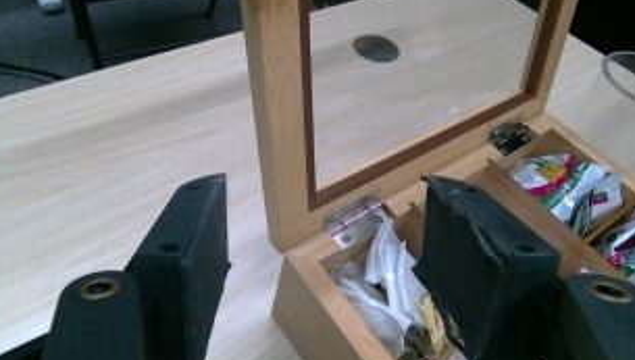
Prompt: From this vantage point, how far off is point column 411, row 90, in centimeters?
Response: It's 24.6 cm away.

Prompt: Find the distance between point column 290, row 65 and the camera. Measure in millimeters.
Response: Around 176 mm.

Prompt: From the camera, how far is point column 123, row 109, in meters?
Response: It's about 0.368 m away.

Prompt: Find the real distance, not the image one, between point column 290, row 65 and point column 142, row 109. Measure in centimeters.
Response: Close to 23.9 cm.

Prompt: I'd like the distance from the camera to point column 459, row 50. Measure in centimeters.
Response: Looks like 25.8 cm.

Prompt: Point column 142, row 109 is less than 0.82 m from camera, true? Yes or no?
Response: Yes.

